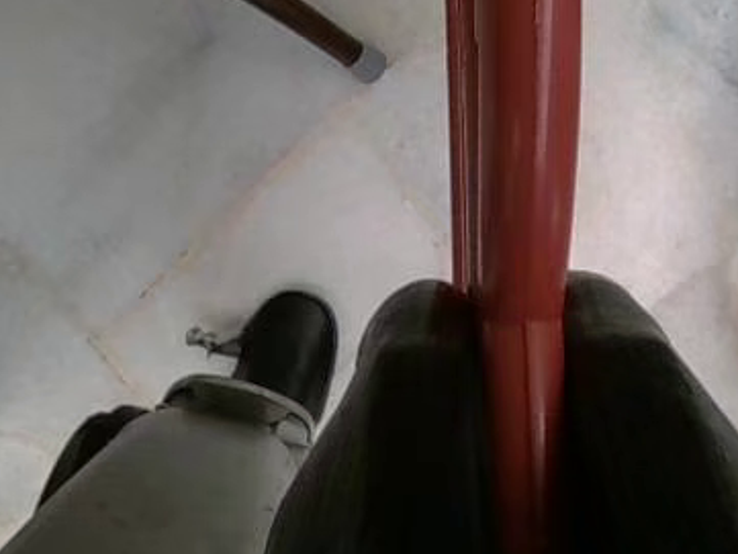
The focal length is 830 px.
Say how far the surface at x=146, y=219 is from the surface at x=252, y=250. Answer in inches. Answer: 3.2 inches
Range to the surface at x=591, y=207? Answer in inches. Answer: 24.5 inches
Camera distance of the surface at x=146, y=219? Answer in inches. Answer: 24.8 inches
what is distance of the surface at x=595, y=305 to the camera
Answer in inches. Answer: 3.0 inches
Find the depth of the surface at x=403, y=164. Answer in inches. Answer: 24.4 inches
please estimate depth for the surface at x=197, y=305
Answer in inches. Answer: 24.9 inches
